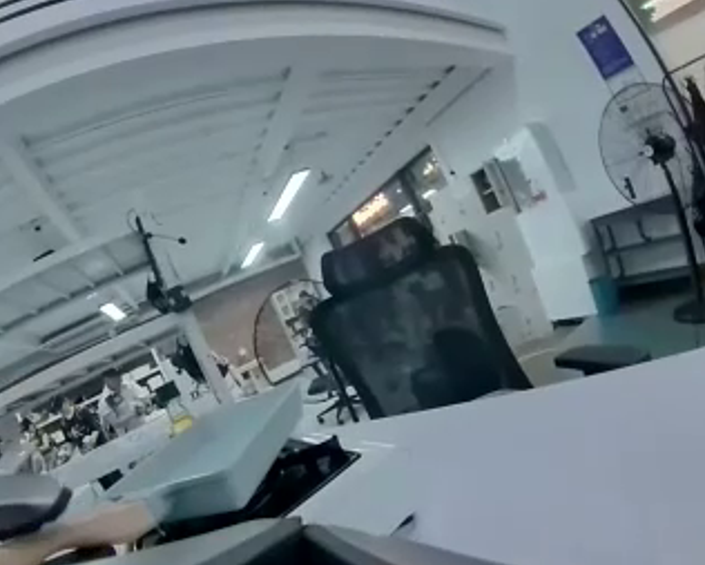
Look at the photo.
Depth check: which is nearer the camera, pixel <52, 286> or pixel <570, 233>?
That's pixel <52, 286>.

Is pixel <454, 532> or is pixel <308, 144> the farther one from the camera?
Pixel <308, 144> lies farther out.

In terms of depth, which comes first from the camera: pixel <105, 146> or pixel <567, 168>?
Pixel <105, 146>.

camera to pixel <30, 219> distance pls
Answer in meters.
2.14 metres.

Can you measure pixel <105, 146> to pixel <567, 168> in meters?
I get 3.87 metres.

how far is pixel <570, 233> from pixel <308, 144> in real life
Answer in meters.
I'd say 2.81 metres.

